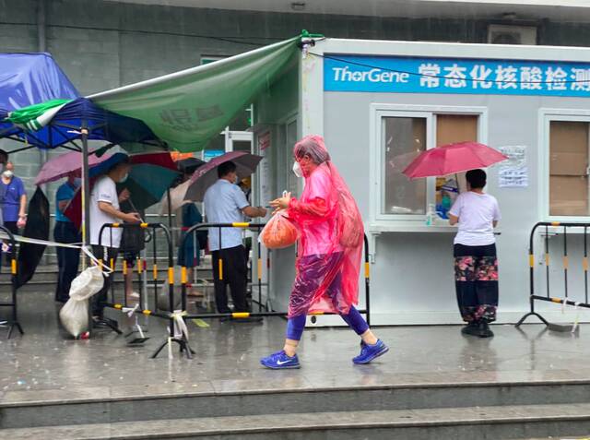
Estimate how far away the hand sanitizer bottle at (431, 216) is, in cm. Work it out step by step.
Endpoints: (432, 203), (429, 226)
Real size ≈ 25.1 cm
Size in the image = √((432 - 429)² + (226 - 203)²) = 23 px
Focal length ≈ 790 px
Depth = focal length × real size / size in the image = 790 × 25.1 / 23 = 862.1 cm
